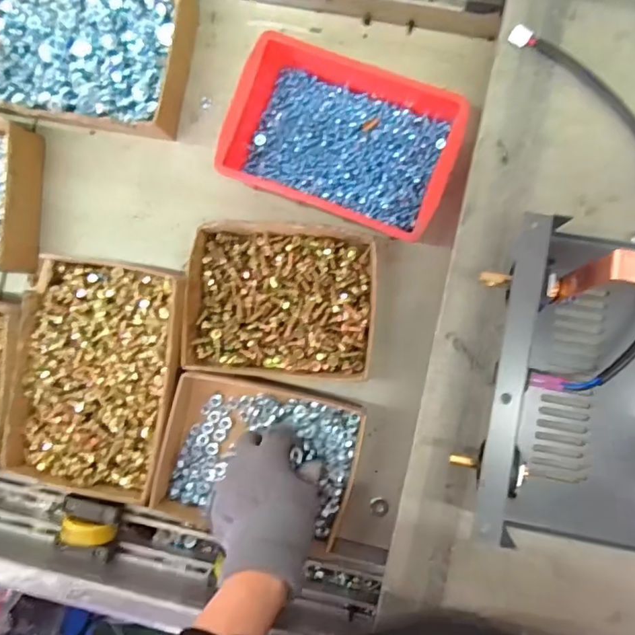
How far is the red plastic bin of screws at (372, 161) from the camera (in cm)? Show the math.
Opposite edges: (233, 97), (451, 175)
Actual size ≈ 21.4 cm
Apparent size = √((451 − 233)² + (175 − 97)²) = 232 px
Focal length ≈ 510 px
Distance from the camera = focal length × actual size / apparent size = 510 × 21.4 / 232 = 47.0 cm
